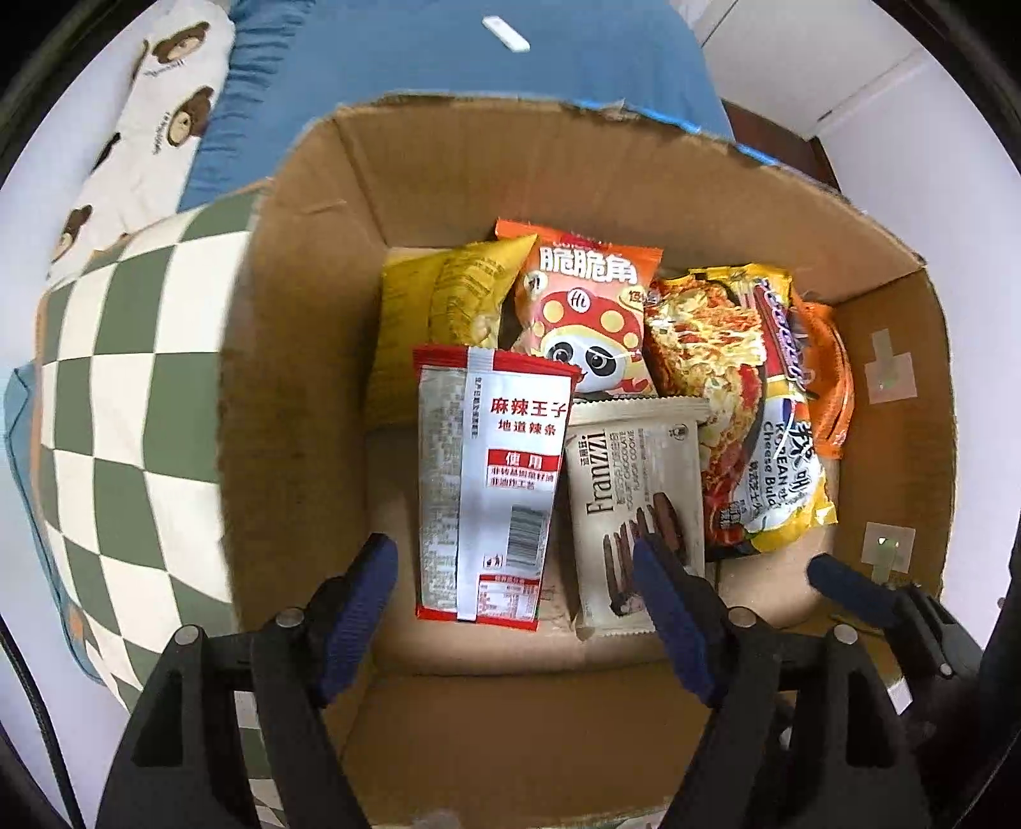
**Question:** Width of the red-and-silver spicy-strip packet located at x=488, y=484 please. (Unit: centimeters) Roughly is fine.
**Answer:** 5 centimeters

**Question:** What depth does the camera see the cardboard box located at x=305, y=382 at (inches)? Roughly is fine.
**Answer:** 5 inches

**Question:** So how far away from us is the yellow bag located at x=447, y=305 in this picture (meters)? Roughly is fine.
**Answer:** 0.14 meters

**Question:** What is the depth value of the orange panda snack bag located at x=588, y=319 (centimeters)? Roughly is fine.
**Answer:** 16 centimeters

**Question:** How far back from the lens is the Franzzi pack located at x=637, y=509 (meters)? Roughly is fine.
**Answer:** 0.16 meters

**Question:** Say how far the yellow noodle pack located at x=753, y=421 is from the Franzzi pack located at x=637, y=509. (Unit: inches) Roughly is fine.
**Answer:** 3 inches

